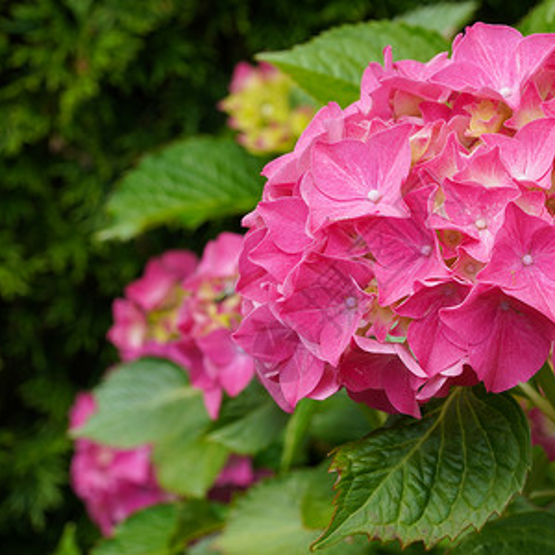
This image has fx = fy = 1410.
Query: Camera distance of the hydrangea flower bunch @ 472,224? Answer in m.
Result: About 0.443 metres
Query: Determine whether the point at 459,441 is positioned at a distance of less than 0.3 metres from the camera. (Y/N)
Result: N
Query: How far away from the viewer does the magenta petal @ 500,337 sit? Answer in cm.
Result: About 44.4 centimetres
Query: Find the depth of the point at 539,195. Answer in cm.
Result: About 44.3 centimetres
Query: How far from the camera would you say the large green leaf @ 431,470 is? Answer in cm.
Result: About 47.7 centimetres
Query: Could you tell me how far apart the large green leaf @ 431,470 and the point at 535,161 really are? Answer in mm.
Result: About 111 millimetres
